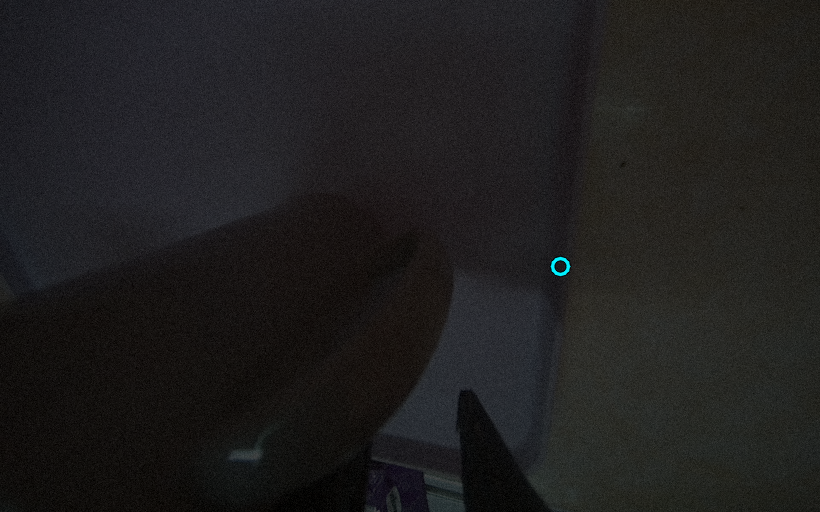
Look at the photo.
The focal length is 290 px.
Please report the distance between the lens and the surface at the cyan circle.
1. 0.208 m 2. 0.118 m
2. 0.118 m
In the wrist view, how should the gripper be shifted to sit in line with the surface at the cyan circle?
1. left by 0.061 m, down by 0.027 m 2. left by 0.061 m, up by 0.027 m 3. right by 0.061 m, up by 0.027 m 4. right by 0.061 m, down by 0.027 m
3. right by 0.061 m, up by 0.027 m
